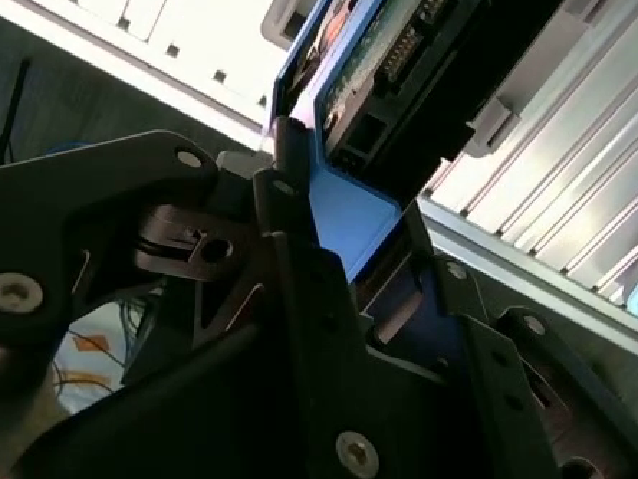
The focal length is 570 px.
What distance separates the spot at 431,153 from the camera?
~13.3cm.
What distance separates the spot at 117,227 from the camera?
~9.8cm.
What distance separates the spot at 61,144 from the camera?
~132.4cm.
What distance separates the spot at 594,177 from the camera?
~48.5cm.
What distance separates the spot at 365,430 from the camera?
~7.2cm.
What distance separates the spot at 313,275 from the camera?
~9.4cm.
